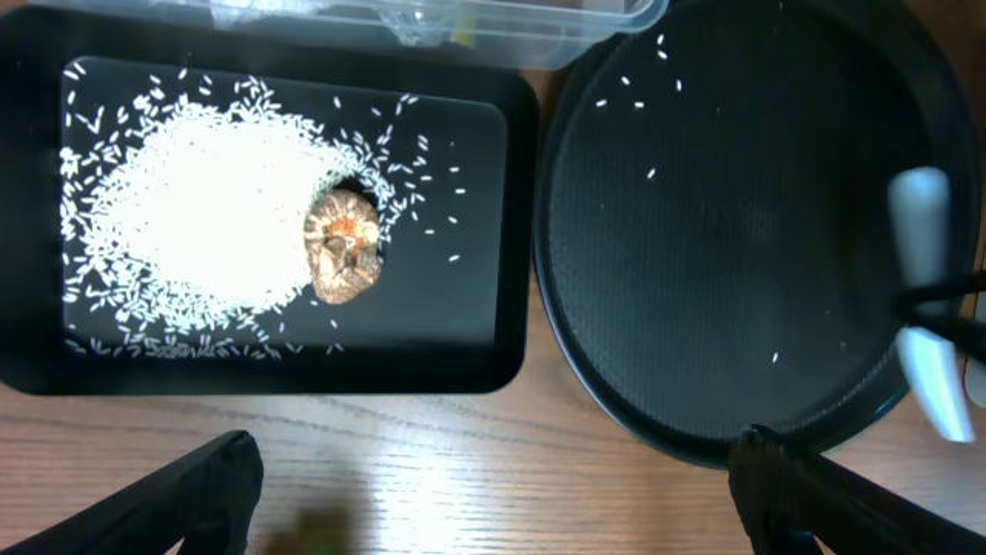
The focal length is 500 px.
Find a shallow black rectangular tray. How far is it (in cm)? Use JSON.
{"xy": [433, 329], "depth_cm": 32.3}
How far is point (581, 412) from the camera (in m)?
0.352
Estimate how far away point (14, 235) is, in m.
0.255
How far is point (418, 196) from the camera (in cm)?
31.1
